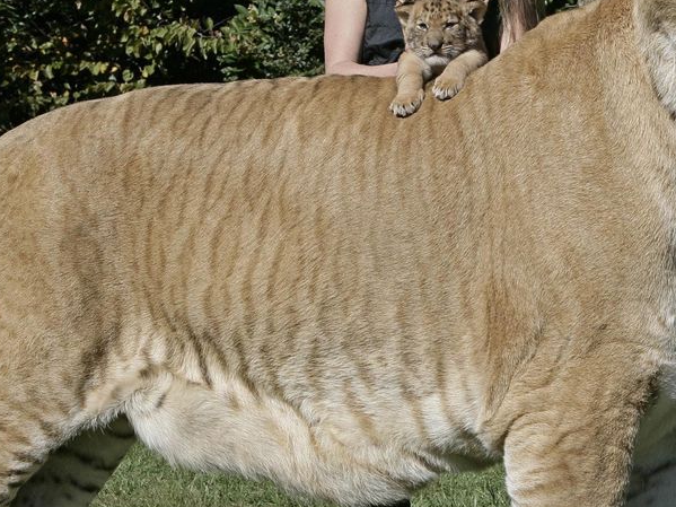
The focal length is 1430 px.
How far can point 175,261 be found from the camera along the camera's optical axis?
15.5ft

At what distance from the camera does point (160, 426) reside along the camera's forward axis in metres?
4.73

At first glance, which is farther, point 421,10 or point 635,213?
point 421,10

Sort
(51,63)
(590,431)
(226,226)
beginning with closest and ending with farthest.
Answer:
1. (590,431)
2. (226,226)
3. (51,63)

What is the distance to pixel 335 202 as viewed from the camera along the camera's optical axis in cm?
455

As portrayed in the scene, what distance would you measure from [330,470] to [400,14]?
5.68 ft

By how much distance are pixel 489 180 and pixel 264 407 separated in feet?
3.42

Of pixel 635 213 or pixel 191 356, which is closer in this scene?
pixel 635 213

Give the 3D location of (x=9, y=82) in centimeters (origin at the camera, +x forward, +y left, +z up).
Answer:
(1506, 338, 176)

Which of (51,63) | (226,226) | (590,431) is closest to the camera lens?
(590,431)

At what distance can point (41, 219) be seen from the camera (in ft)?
15.7

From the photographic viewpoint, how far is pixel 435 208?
14.4 feet

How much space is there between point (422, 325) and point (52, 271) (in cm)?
127

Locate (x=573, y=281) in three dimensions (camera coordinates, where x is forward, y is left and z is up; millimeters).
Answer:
(4039, -670, -80)

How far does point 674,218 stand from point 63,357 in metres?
2.02

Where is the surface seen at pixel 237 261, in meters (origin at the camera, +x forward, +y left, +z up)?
(4.67, 0.32, -0.02)

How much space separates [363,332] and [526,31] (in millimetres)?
1497

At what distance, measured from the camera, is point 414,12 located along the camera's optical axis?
16.6 feet

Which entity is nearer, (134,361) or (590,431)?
(590,431)

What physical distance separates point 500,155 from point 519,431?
2.74 ft

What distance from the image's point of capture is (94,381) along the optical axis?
187 inches

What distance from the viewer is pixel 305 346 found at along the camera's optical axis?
14.9 ft

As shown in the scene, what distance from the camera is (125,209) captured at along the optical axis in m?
4.78
